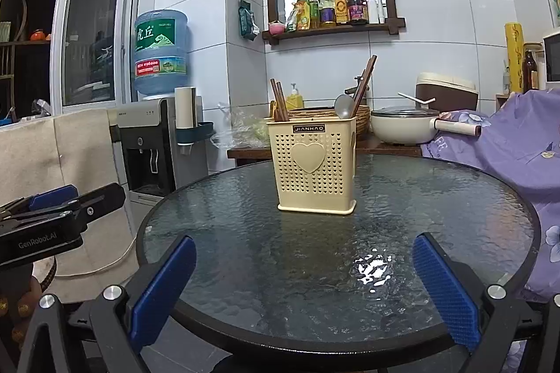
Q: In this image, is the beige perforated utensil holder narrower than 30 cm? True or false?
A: True
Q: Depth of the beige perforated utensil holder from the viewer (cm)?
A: 43.0
